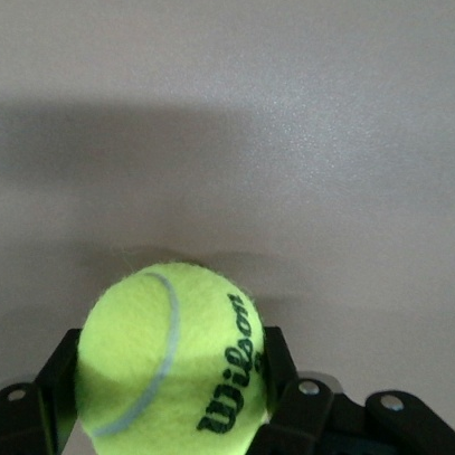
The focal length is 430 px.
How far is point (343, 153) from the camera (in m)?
0.171
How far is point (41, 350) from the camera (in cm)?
17.7
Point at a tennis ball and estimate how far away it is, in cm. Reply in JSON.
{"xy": [171, 342], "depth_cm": 12.7}
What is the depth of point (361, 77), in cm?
16.7
